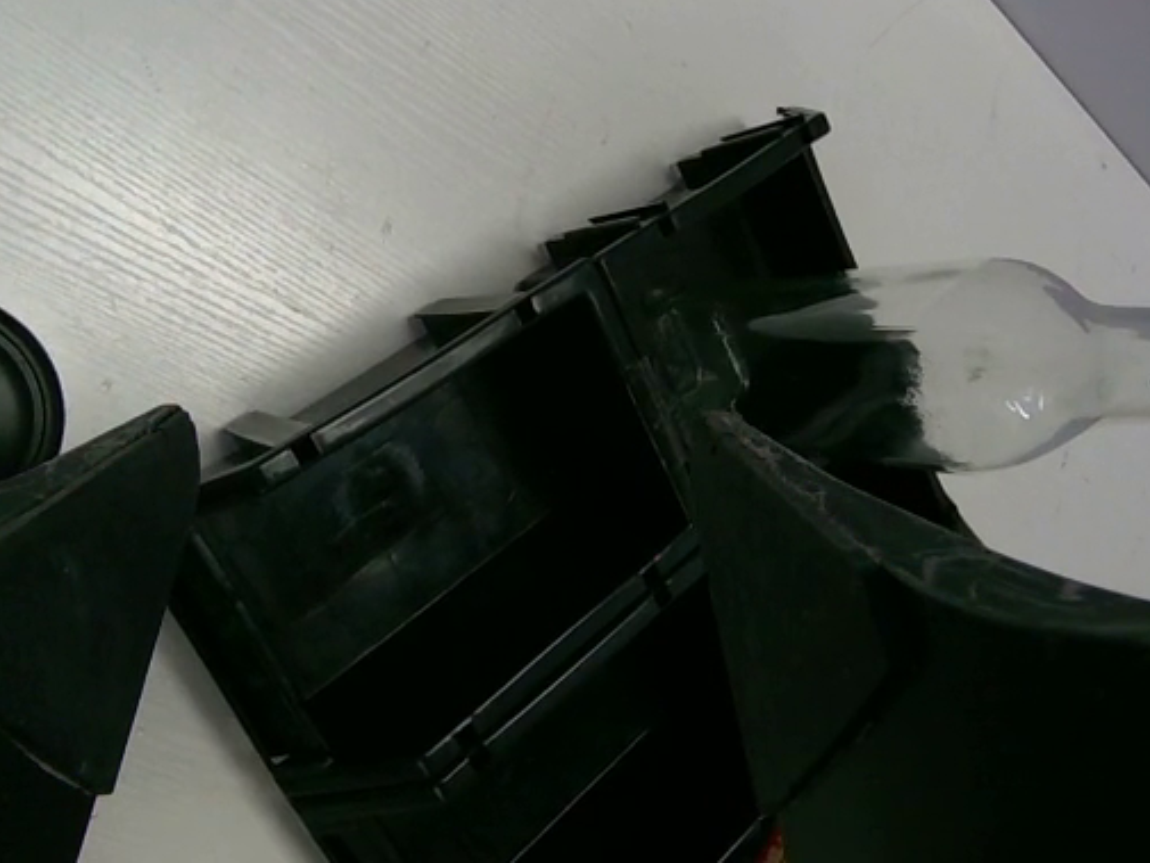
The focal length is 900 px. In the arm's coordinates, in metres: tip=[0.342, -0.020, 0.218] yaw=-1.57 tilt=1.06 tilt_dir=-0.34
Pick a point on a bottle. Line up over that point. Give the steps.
Bottle: pixel (957, 367)
Going straight down, the gripper lands at: (175, 411)
Offset right in the image ~ 0.170 m
Offset up in the image ~ 0.013 m
Image right, in the arm's axes = (cos(yaw), sin(yaw)) = (cos(-1.57), sin(-1.57)) = (0.001, -1.000)
Image up, in the arm's axes = (-sin(yaw), cos(yaw)) = (1.000, 0.001)
Move = offset right * image right + offset up * image up = 0.170 * (0.001, -1.000) + 0.013 * (1.000, 0.001) = (0.013, -0.170) m
New position = tip + move = (0.342, -0.020) + (0.013, -0.170) = (0.355, -0.190) m
Distance to move = sqrt(0.013**2 + (-0.170)**2) = 0.170 m
Lined up already (within 0.02 m)? 0.170 >= 0.02, so no
